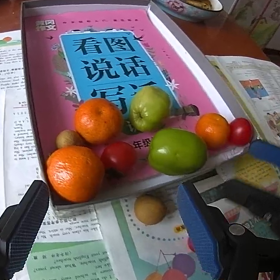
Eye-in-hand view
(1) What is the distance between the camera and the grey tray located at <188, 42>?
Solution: About 30.5 cm
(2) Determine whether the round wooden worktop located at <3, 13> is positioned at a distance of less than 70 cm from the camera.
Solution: Yes
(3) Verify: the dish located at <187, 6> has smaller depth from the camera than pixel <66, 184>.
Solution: No
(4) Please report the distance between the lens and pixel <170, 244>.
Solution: About 18.4 cm
